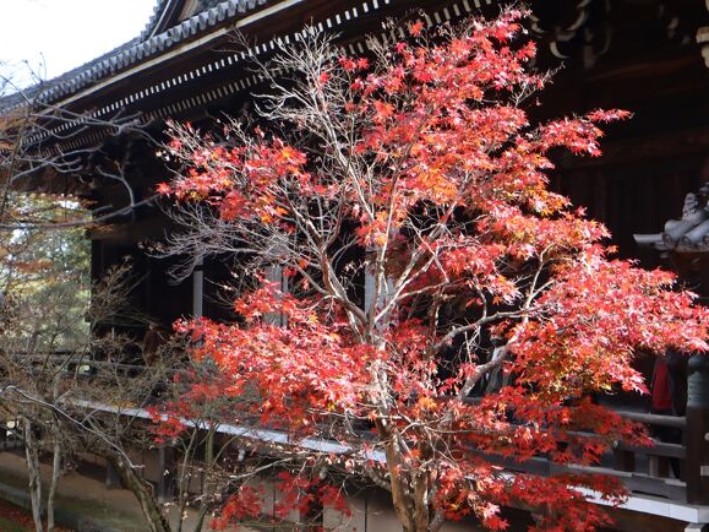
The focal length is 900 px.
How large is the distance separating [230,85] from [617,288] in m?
6.74

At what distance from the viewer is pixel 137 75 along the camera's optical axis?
11.7m

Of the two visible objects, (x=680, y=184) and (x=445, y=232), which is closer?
(x=445, y=232)

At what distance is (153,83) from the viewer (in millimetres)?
11959

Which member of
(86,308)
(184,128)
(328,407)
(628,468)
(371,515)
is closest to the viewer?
(328,407)

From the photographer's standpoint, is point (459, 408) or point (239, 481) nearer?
point (459, 408)

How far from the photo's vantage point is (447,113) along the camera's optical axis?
6969mm

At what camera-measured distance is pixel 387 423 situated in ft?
20.5

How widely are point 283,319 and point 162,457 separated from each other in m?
3.60

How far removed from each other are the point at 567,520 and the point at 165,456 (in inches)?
344

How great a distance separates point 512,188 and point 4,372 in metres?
7.25

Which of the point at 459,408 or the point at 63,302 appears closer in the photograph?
the point at 459,408

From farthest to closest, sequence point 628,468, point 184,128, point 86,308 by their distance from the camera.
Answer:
point 86,308 → point 184,128 → point 628,468

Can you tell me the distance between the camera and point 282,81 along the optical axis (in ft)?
36.0

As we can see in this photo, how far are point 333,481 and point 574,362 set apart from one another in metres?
4.13

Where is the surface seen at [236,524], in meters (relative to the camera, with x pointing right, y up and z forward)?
(-1.14, -2.50, 8.78)

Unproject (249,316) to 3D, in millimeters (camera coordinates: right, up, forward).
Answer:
(-755, -364, 6480)

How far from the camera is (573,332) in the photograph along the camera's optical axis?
5.97m

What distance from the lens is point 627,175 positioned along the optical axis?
351 inches

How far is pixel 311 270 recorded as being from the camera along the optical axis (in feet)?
35.3

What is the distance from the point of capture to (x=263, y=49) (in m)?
9.90

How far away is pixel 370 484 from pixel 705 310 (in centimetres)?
464

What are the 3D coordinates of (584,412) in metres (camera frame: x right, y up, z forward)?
(1.58, -1.01, 6.22)
